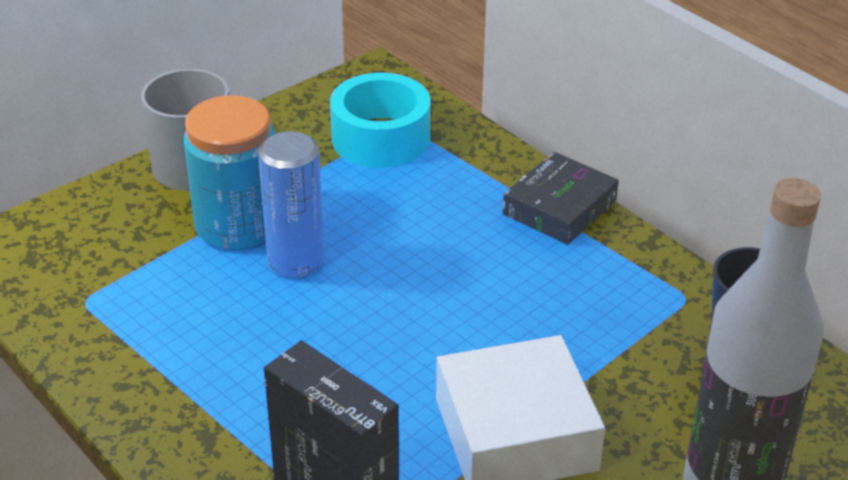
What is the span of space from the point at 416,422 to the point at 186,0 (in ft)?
1.924

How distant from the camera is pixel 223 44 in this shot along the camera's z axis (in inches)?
61.61

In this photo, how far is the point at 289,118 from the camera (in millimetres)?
1494

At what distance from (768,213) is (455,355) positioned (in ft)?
1.608

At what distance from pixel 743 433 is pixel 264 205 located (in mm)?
479

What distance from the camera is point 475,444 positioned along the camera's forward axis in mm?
1071

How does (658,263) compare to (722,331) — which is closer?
(722,331)

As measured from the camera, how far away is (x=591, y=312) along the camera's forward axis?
126.2 centimetres

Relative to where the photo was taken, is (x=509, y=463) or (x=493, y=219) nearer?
(x=509, y=463)

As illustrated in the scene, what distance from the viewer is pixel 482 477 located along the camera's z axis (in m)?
1.087

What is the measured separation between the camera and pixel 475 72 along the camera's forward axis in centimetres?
327.1

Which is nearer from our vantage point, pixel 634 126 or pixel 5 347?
pixel 5 347

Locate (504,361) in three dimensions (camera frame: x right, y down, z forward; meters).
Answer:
(0.066, 0.099, 1.141)

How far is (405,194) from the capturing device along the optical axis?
54.85 inches

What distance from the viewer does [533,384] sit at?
3.678 ft

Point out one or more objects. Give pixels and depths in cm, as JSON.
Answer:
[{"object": "bottle", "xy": [761, 353], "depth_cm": 95.4}]

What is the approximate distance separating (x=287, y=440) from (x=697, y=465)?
0.310m

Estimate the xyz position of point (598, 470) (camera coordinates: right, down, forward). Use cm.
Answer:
(13.9, 18.4, 111.8)
